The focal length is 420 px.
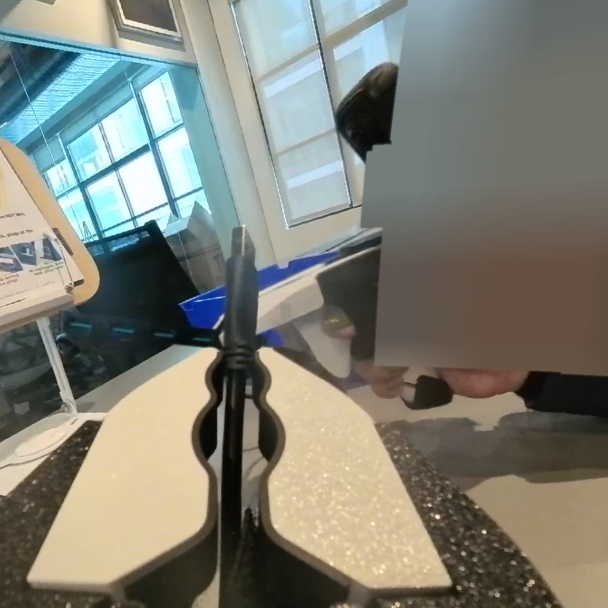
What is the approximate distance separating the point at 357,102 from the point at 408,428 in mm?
214

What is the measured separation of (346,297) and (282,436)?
13.9cm

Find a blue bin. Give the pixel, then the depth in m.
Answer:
(204, 309), 0.554 m

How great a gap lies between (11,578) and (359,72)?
4617 mm

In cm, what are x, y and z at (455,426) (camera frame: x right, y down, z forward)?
(10.5, 9.1, 31.0)

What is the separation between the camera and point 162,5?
13.086 feet

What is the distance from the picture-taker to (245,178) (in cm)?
463.6

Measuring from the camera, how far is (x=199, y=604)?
0.617ft

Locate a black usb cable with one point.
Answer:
[236, 315]

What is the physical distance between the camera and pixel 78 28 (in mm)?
3206

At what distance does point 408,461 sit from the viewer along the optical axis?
0.281 feet

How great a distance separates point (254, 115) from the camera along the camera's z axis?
15.024ft

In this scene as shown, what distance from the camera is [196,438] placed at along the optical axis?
3.37 inches

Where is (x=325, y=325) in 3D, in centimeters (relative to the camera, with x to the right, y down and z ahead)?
(0.9, 1.4, 22.6)

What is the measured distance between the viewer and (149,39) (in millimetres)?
3853

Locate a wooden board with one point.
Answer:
(87, 267)

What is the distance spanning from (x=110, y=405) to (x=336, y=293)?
0.46 metres
